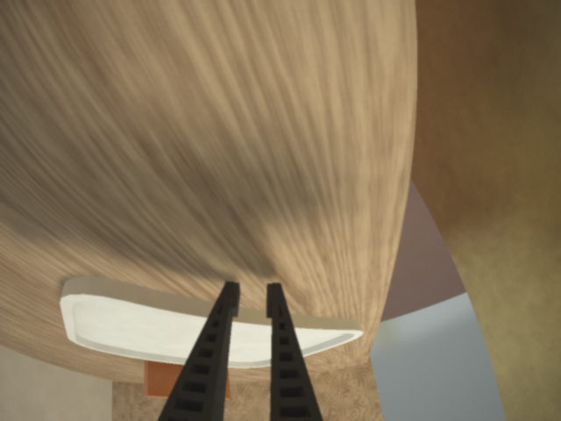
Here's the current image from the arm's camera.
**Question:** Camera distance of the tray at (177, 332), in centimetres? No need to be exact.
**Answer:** 18 cm

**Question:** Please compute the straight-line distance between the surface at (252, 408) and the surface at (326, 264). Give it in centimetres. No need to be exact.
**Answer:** 74 cm

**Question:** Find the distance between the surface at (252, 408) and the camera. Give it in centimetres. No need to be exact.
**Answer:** 63 cm

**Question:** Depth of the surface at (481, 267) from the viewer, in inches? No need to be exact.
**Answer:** 22 in

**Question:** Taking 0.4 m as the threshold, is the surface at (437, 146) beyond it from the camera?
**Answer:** Yes

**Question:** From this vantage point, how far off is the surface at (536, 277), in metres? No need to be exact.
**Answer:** 0.34 m

